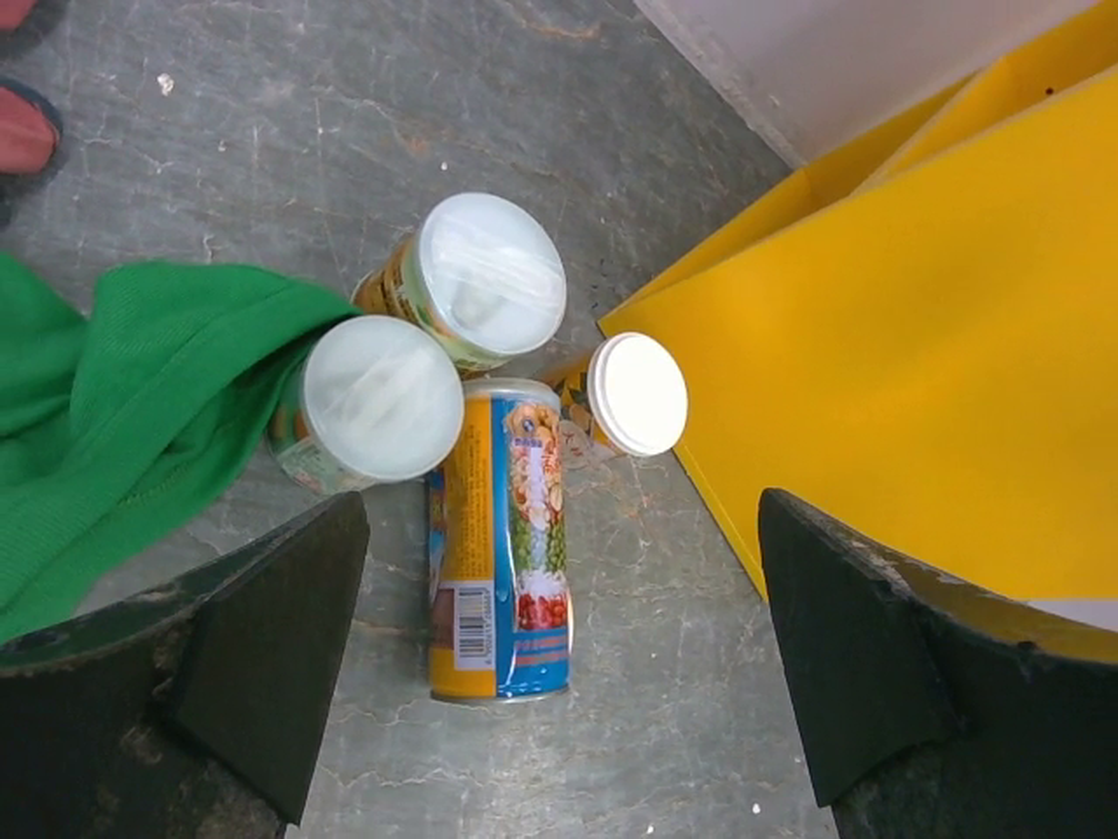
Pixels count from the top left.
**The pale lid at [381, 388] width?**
approximately 6.7 cm

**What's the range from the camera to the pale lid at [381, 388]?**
approximately 27.2 cm

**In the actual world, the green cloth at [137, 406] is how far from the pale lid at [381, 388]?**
approximately 8.6 cm

